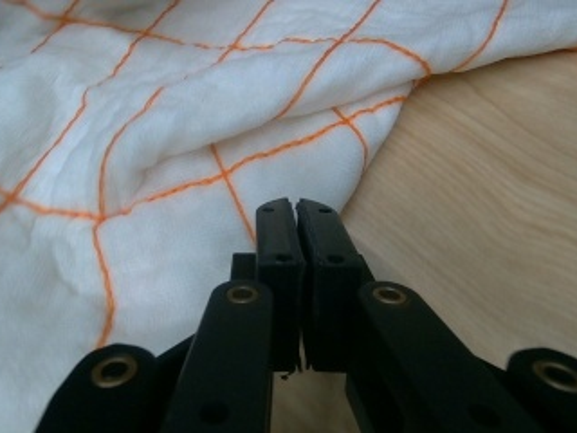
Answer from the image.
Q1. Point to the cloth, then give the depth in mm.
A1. <96, 136>, 127 mm

